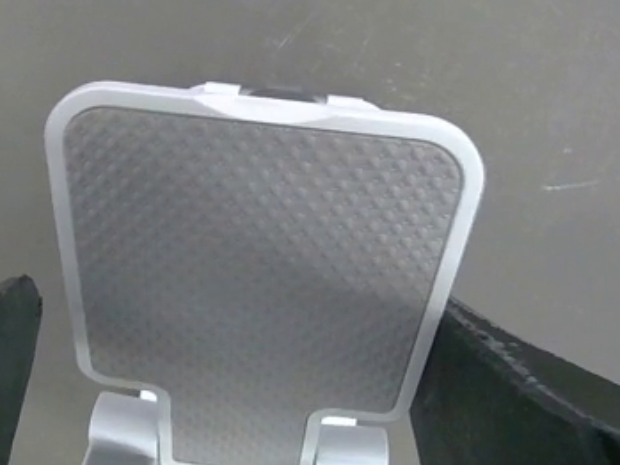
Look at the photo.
real distance the point at (356, 382) to the point at (249, 417) - 2.2 cm
3D dist the point at (414, 457) to the point at (409, 315) - 12.5 cm
range delta the point at (414, 457) minus the point at (409, 315) - 11.0 cm
